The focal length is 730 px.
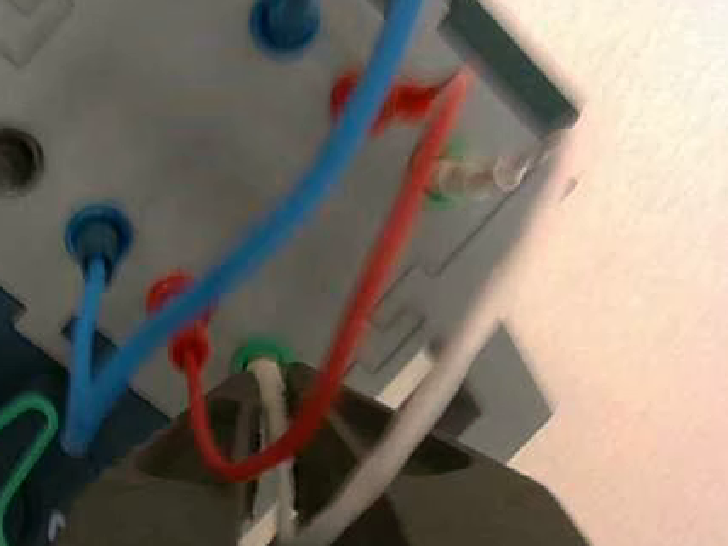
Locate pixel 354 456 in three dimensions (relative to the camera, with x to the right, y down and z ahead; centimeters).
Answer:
(-0.2, 2.4, 9.5)

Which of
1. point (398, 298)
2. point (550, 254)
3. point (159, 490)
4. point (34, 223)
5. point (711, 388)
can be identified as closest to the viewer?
point (159, 490)

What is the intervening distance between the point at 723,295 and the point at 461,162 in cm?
17.8

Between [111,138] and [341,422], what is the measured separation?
73 millimetres

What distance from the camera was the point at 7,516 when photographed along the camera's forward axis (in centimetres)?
13.0

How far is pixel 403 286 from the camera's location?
0.162 meters

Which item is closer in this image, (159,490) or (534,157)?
(159,490)

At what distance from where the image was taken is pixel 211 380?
15.6 centimetres

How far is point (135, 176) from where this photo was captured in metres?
0.140

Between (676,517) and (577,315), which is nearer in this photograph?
(577,315)

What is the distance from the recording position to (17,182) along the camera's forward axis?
0.131m

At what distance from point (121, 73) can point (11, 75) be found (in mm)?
21

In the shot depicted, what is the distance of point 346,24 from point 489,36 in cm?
3.0

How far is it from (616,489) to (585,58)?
0.535 feet

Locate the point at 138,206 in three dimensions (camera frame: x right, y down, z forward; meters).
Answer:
(-0.046, -0.014, 0.141)

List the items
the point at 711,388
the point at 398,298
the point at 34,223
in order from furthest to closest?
1. the point at 711,388
2. the point at 398,298
3. the point at 34,223

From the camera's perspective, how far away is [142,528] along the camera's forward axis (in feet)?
0.238

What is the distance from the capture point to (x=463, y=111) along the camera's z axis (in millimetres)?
156

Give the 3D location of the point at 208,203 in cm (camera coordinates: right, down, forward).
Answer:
(-3.2, -1.4, 14.5)

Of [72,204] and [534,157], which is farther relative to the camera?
[534,157]

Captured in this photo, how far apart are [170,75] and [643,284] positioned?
0.204 m

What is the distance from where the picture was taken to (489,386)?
17.4 centimetres

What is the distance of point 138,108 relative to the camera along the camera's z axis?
5.38 inches
